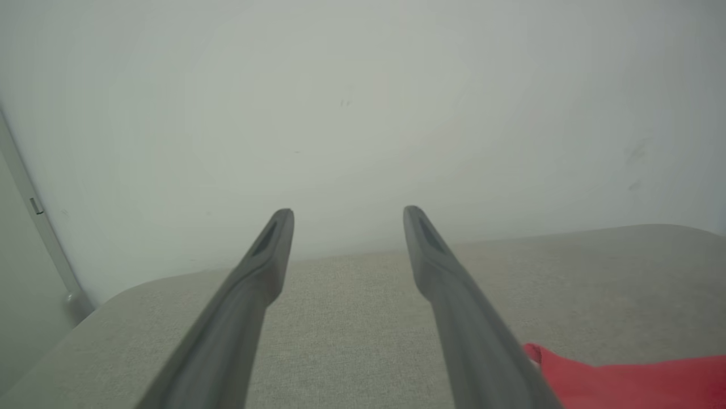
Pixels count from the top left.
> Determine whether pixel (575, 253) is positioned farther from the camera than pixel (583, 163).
nope
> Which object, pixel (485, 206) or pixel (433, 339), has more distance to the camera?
pixel (485, 206)
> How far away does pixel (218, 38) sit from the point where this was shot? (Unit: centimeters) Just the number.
50.2
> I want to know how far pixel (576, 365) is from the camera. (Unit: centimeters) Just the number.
23.4
